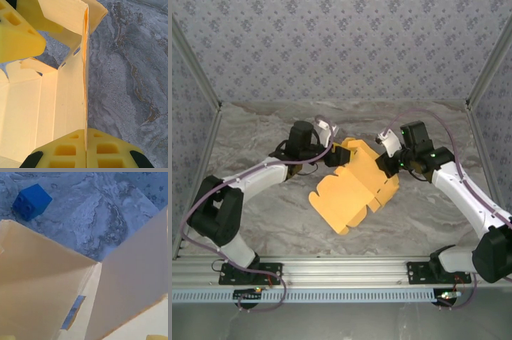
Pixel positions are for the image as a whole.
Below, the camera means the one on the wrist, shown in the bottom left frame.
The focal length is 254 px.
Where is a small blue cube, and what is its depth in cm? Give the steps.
Position in the image: (31, 201)
Edge pixels: (18, 214), (44, 189)
Size in pixels = sqrt((44 - 18)^2 + (214 - 189)^2) = 36 px
Actual size: about 5.2 cm
Depth = focal length * actual size / size in pixels = 254 * 5.2 / 36 = 36.7 cm
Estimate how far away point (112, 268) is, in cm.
9.6
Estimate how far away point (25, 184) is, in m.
0.398
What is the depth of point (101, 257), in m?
0.402
